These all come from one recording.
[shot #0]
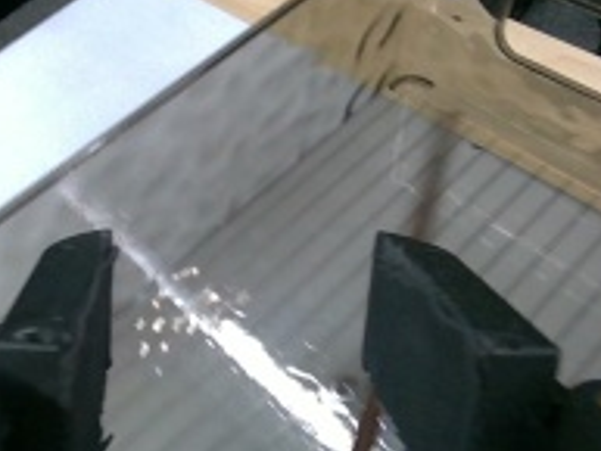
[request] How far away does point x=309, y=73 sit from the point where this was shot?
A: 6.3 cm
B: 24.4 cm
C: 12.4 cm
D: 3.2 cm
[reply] B
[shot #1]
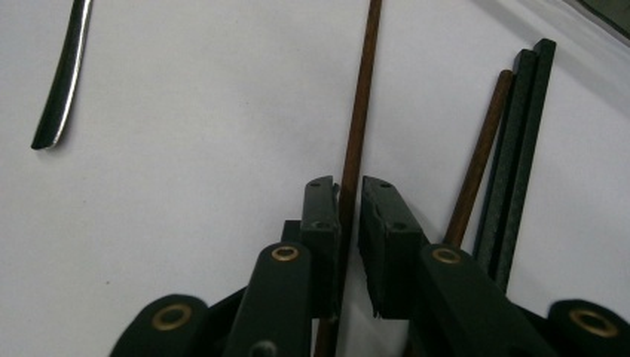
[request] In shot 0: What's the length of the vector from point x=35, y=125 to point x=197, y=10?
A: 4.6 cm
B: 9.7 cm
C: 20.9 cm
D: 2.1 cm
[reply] B
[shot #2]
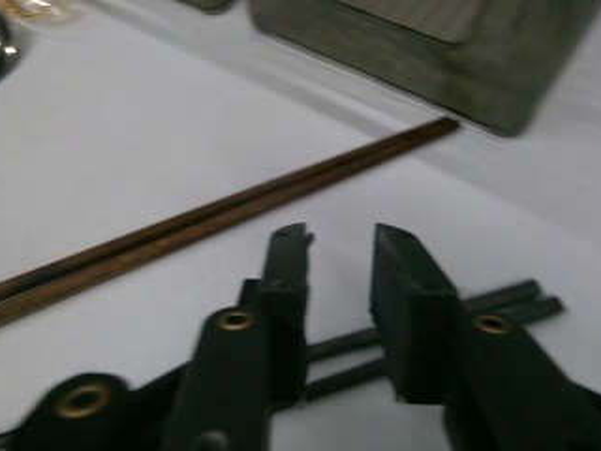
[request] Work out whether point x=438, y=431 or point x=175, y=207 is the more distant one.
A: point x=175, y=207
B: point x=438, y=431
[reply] A
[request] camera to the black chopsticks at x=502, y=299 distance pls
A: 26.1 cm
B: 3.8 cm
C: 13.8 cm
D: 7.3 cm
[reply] C
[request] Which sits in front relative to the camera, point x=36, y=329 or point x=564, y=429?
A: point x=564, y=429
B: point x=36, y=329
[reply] A
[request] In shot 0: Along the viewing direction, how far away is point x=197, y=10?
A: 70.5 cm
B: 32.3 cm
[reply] B
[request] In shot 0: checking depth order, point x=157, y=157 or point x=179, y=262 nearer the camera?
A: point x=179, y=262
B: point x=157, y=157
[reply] B
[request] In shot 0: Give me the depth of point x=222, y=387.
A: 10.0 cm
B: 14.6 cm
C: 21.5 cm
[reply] C
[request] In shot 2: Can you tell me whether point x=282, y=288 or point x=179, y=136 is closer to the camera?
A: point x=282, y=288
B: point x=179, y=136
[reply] A
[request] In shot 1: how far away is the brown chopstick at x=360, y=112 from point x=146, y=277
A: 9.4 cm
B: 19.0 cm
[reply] A
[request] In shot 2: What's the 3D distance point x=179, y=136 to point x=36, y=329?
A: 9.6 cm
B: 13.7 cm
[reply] A
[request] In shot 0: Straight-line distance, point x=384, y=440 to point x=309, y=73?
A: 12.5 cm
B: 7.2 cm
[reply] A
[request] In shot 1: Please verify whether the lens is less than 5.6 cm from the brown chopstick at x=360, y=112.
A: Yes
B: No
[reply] B
